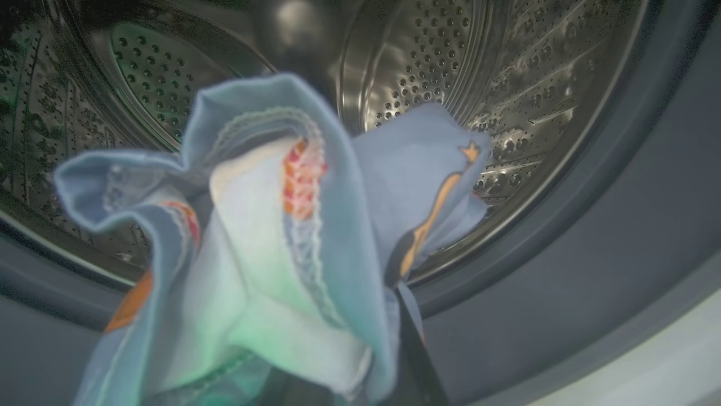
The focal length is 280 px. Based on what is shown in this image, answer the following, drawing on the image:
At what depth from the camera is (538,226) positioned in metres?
0.178

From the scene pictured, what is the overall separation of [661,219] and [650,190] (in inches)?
0.58

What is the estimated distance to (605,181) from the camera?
14.6cm

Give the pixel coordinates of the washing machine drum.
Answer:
[507,84]

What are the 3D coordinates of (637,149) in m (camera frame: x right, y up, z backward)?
(0.138, 0.033, -0.131)

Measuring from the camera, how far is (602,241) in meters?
0.139

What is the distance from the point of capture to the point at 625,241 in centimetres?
12.8

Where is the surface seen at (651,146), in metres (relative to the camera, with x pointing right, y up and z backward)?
(0.138, 0.032, -0.123)

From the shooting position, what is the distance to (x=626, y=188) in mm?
133

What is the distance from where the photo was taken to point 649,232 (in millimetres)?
118

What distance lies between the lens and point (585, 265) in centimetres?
14.3

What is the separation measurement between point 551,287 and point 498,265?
0.123ft

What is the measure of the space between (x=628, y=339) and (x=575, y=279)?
35 millimetres

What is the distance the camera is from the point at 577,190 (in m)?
0.162

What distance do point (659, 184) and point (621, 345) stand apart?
7.5 centimetres

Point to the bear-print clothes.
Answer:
[270,236]
